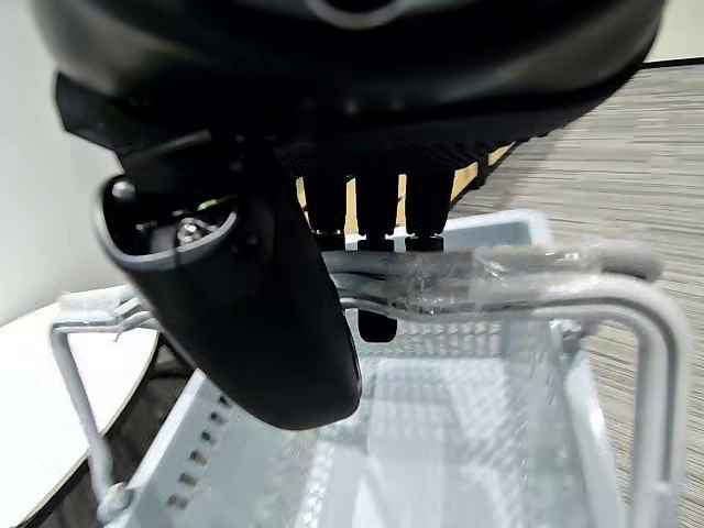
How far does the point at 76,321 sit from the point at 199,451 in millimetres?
152

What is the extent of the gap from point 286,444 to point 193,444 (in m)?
0.110

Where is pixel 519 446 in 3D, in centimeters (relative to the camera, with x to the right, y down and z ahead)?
(16.0, 16.3, 31.6)

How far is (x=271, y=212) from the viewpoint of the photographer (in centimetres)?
6.1

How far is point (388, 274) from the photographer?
9.7 cm

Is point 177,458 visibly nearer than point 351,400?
No

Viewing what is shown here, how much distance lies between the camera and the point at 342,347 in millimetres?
86

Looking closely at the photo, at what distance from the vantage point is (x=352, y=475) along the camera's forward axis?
349mm

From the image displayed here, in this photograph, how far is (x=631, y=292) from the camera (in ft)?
0.260

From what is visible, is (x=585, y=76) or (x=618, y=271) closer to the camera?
(x=585, y=76)

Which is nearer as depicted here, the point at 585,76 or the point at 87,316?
the point at 585,76

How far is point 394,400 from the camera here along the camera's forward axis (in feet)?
1.303

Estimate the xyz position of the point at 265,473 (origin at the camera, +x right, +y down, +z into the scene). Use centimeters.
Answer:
(-8.0, 18.7, 31.2)

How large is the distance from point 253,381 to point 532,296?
6.9 cm

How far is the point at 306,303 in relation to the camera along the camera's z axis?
7.2cm

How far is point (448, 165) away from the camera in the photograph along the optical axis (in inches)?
2.94

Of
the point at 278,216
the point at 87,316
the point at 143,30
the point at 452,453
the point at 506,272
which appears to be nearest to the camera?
the point at 143,30

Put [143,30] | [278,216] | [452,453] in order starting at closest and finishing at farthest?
[143,30], [278,216], [452,453]

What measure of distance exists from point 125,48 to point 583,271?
9.8cm

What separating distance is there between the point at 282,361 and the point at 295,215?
0.109 ft

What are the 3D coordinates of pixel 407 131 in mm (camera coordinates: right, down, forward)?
(10, -25, 58)

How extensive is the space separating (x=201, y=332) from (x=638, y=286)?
0.100m

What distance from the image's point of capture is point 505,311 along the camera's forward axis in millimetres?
83
